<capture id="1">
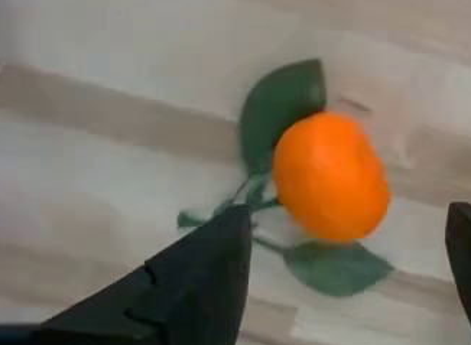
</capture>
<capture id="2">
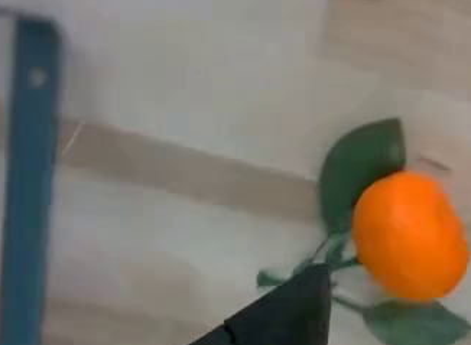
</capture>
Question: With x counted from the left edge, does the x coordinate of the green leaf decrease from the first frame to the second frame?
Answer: no

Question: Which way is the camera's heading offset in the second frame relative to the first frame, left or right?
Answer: left

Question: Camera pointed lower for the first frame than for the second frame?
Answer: yes

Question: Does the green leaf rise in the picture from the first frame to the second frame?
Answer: no

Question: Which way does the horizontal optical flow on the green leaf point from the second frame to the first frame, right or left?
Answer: left

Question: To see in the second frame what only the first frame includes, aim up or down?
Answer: down

